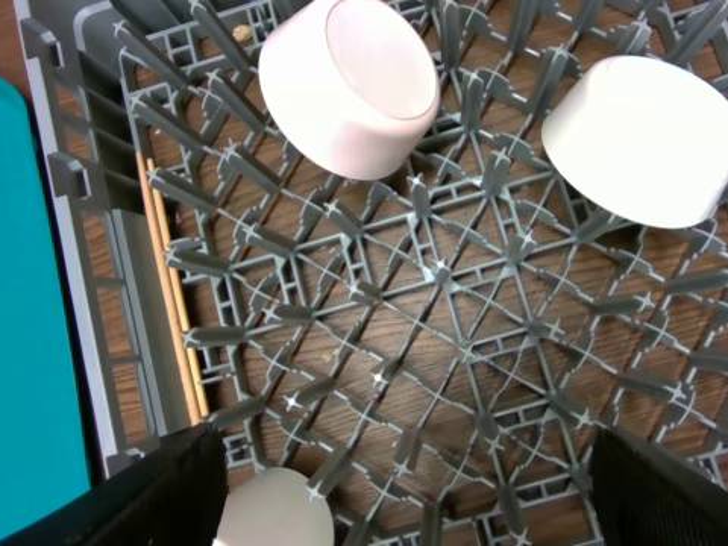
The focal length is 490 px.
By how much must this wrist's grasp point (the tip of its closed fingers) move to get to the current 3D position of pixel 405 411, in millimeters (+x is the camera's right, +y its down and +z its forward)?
(23, 69, 271)

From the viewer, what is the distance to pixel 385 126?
11.35 inches

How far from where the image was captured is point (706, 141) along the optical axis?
251mm

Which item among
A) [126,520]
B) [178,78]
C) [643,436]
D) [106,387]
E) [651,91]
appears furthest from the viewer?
[178,78]

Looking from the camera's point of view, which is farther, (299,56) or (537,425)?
(537,425)

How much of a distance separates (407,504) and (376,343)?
0.118 metres

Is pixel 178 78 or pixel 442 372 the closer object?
pixel 442 372

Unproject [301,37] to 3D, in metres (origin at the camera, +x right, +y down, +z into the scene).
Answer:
(-0.035, -0.133, 0.281)

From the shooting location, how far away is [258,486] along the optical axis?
0.313 m

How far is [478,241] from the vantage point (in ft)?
1.164

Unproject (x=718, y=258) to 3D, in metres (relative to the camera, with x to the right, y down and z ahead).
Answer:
(0.260, -0.011, 0.337)

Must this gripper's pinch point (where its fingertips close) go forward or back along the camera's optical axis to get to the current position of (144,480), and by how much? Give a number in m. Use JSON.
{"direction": "back", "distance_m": 0.022}

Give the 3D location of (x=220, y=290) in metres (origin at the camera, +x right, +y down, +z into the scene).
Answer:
(-0.108, 0.013, 0.388)

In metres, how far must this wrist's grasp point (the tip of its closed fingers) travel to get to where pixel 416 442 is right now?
0.231

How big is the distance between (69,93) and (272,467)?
31.4cm

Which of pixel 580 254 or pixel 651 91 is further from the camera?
pixel 580 254

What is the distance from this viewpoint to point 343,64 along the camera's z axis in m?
0.277

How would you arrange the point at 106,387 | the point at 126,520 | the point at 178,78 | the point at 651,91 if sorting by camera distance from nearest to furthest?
the point at 126,520, the point at 651,91, the point at 106,387, the point at 178,78

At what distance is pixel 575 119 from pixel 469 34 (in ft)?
0.473

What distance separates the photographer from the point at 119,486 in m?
0.071

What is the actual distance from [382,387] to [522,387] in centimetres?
10.2

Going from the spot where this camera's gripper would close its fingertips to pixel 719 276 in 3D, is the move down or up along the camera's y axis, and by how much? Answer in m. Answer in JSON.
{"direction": "up", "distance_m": 0.032}

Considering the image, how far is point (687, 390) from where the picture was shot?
0.319 metres

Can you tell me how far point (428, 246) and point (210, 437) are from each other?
0.947 ft

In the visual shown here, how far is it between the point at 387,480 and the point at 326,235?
0.188m

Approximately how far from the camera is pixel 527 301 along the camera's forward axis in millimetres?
352

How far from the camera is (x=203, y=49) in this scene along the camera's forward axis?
416 millimetres
